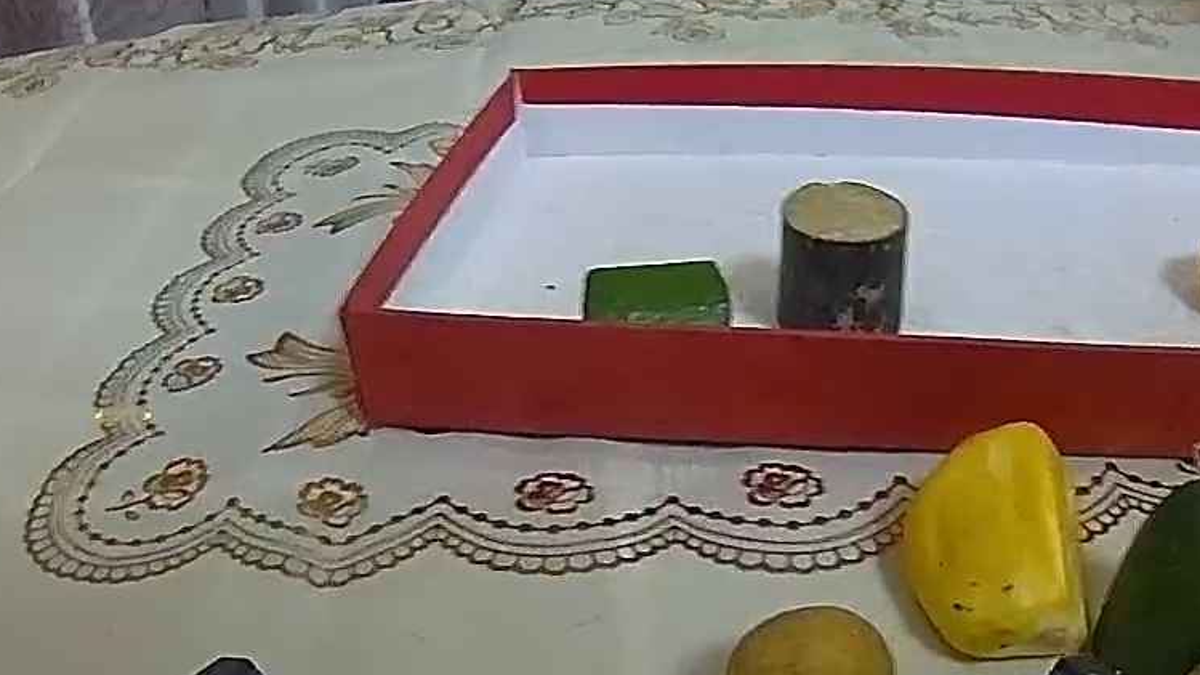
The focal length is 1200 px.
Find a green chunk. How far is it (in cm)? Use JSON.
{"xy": [659, 291], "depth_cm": 29.0}
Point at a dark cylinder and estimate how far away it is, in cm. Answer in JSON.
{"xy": [841, 255], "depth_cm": 30.1}
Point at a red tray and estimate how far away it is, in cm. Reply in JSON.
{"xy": [949, 408], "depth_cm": 27.2}
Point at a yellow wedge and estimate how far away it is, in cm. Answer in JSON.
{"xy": [994, 542], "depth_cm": 22.6}
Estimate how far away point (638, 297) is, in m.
0.287
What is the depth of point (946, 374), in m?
0.267
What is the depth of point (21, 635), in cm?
23.6
